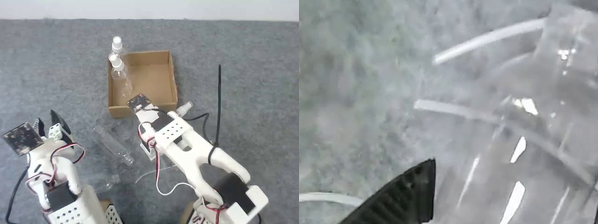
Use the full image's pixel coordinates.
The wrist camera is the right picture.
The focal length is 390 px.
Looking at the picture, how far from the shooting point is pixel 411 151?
0.484 feet

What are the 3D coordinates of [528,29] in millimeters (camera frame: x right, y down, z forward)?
(27, -28, 129)

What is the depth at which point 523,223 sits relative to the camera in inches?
5.98

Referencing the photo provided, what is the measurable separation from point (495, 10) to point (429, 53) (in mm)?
27

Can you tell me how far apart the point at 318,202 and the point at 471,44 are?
0.087 metres

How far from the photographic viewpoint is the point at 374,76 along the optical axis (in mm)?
139

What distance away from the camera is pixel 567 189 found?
0.479 feet

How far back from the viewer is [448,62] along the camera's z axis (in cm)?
13.5

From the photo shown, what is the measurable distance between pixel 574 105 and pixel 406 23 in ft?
0.214

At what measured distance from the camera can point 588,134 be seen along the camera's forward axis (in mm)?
139

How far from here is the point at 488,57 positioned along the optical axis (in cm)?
13.3

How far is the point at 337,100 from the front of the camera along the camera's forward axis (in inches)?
5.62

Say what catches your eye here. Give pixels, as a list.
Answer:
- clear bottle [528,164]

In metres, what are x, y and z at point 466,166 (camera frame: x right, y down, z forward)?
(0.007, 0.021, 0.147)
